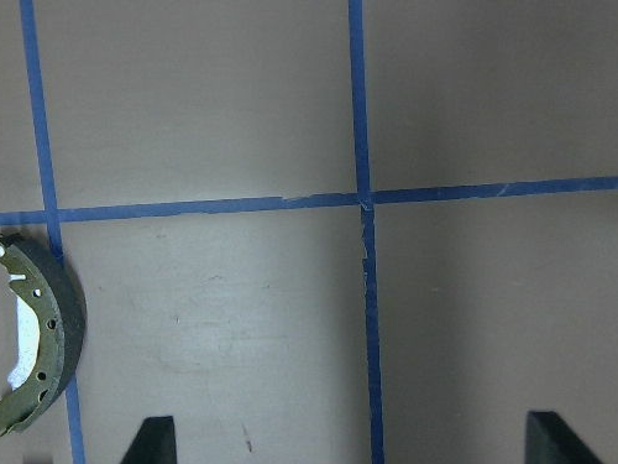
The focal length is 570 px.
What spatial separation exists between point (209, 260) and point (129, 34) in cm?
17.9

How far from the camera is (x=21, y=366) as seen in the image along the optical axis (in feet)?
1.460

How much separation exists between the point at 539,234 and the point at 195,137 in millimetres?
271

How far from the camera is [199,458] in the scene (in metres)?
0.468

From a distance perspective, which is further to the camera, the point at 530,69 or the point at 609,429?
the point at 609,429

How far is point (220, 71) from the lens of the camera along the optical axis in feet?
1.387

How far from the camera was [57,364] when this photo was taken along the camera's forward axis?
17.11 inches

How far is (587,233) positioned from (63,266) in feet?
1.327

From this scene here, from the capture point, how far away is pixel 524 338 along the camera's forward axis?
45.2cm

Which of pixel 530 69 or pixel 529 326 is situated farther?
pixel 529 326

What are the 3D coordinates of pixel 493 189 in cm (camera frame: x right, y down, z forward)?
(14.0, -3.2, 43.5)

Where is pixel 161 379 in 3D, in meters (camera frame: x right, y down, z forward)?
(-0.118, 0.117, 0.458)

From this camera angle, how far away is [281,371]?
17.99 inches

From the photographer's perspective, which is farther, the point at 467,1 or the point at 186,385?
the point at 186,385

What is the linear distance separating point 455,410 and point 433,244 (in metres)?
0.136

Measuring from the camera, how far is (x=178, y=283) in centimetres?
44.7

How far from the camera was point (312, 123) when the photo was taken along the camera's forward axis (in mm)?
428

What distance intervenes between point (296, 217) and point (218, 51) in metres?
0.136

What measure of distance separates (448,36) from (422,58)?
2.4 centimetres

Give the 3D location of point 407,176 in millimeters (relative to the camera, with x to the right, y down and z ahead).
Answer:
(74, -42, 434)

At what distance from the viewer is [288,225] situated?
44.0 cm
